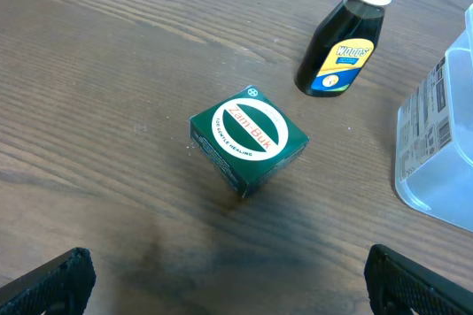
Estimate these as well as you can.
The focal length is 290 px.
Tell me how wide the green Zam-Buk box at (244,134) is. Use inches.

Around 2.5 in across.

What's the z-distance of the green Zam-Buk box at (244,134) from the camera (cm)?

About 20.6 cm.

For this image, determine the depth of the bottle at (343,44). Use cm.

The bottle at (343,44) sits about 22.2 cm away.

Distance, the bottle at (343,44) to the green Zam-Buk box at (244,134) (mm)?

They're about 106 mm apart.

